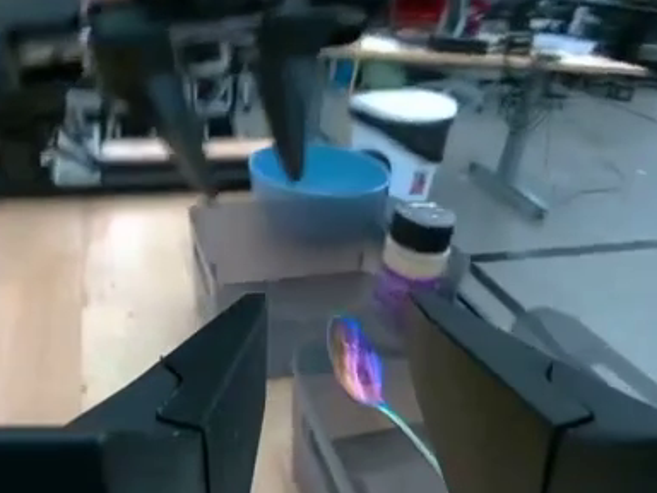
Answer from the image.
the spoon horizontal side vs hand: right
fingertip approach distance the spoon: 18.0 centimetres
TCP vertical move in camera frame for the spoon: down
